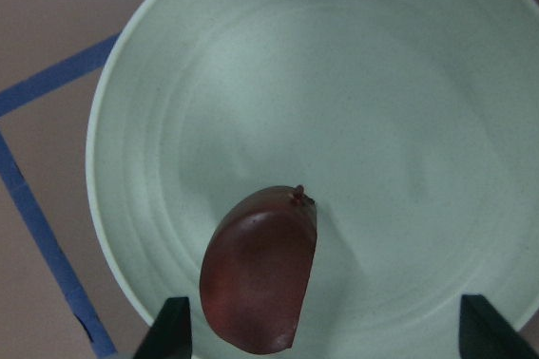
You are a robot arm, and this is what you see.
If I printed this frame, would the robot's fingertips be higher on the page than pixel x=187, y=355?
Yes.
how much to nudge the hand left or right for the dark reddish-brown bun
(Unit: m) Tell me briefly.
0.023 meters left or so.
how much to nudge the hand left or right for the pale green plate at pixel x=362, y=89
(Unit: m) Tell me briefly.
0.020 meters right or so.
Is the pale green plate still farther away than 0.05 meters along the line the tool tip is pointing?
no
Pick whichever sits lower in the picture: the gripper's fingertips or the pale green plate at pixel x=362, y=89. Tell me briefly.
In the picture, the gripper's fingertips appear lower than the pale green plate at pixel x=362, y=89.
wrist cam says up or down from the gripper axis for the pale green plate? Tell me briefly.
It's up.
